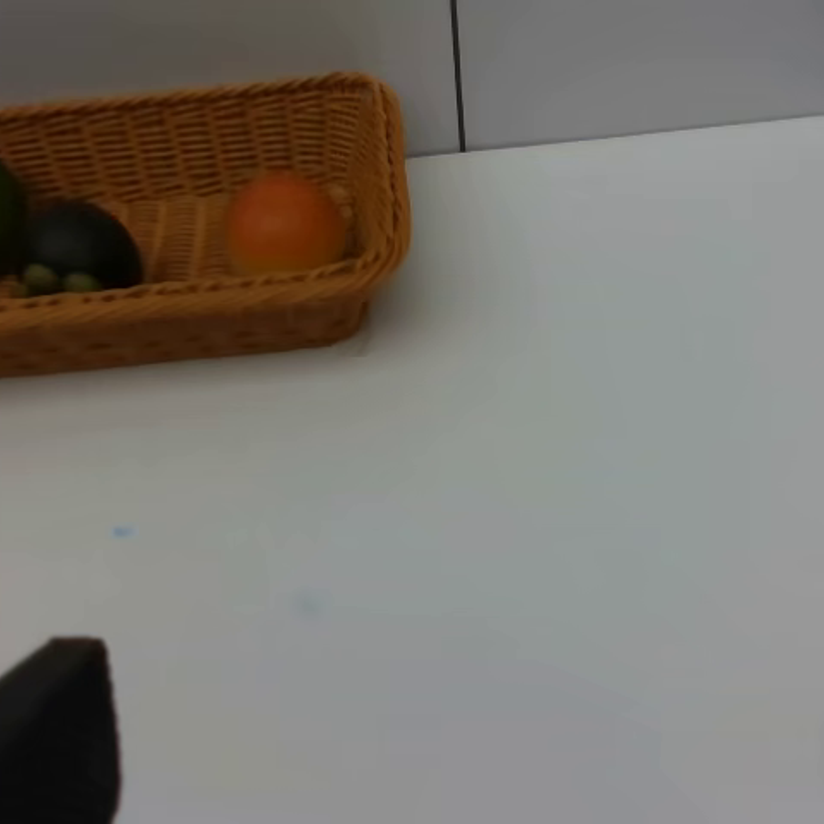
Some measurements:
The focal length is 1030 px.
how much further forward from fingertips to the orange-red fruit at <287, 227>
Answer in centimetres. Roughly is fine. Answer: Still 44 cm.
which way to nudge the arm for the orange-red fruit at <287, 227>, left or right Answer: Easy: left.
